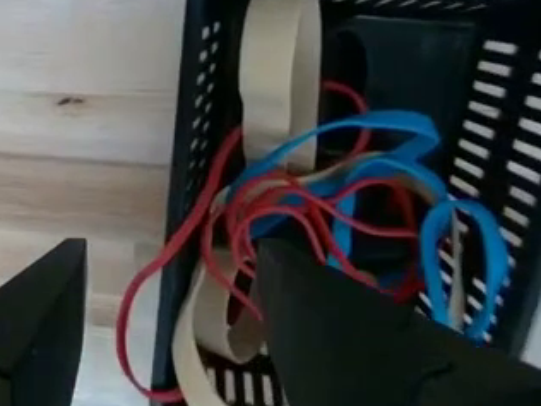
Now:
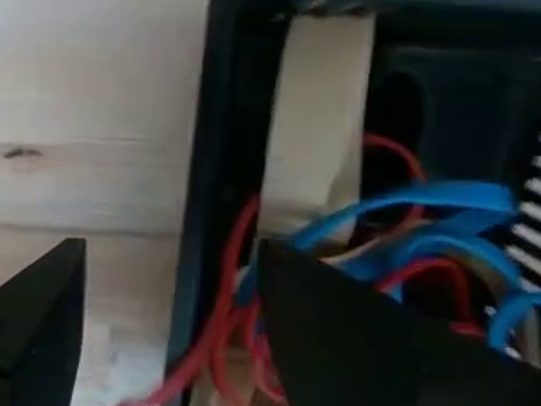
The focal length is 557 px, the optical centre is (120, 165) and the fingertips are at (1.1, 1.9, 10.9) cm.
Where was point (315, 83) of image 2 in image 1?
[271, 39]
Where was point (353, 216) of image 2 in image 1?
[313, 138]
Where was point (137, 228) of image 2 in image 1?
[156, 161]
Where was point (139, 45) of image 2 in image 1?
[156, 18]
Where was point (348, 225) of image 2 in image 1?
[311, 147]
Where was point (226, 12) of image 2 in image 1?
out of view
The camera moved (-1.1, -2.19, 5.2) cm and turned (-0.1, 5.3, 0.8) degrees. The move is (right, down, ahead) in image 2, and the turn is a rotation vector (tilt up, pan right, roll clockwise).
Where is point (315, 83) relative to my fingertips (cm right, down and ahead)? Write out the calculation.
In image 1: (271, 39)
Lens distortion: small
Corrected for the turn = (271, 39) rotated by (0.1, -5.3, -0.8) degrees = (215, 39)
Shift in x = 215 - 315 = -100 px
Pixels from centre = 215 - 120 = 95 px
Depth = (focal length * move right - pixels from centre * move ahead) / shift = (557 * (-1.1) - 95 * 5.2) / (-100) = (-612.7 - 494) / (-100) = -1106.7 / (-100) = 11.1 cm
Right of the camera = (x - centre x) * depth / focal length = (315 - 120) * 11.1 / 557 = 3.9 cm
Down from the camera = (y - centre y) * depth / focal length = (83 - 165) * 11.1 / 557 = -1.6 cm
From the fingertips = (right, down, depth) - fingertips = (3.9, -1.6, 11.1) - (1.1, 1.9, 10.9) = (2.8, -3.5, 0.2) cm
Would the fingertips close on that exact spot? no
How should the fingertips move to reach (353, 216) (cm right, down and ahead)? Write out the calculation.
In image 1: (313, 138)
Lens distortion: small
Corrected for the turn = (313, 138) rotated by (0.1, -5.3, -0.8) degrees = (257, 135)
Shift in x = 257 - 353 = -96 px
Pixels from centre = 257 - 120 = 137 px
Depth = (focal length * move right - pixels from centre * move ahead) / shift = (557 * (-1.1) - 137 * 5.2) / (-96) = (-612.7 - 712.4) / (-96) = -1325.1 / (-96) = 13.8 cm
Right of the camera = (x - centre x) * depth / focal length = (353 - 120) * 13.8 / 557 = 5.8 cm
Down from the camera = (y - centre y) * depth / focal length = (216 - 165) * 13.8 / 557 = 1.3 cm
From the fingertips = (right, down, depth) - fingertips = (5.8, 1.3, 13.8) - (1.1, 1.9, 10.9) = (4.7, -0.6, 2.9) cm
Would the fingertips close on that exact spot? no
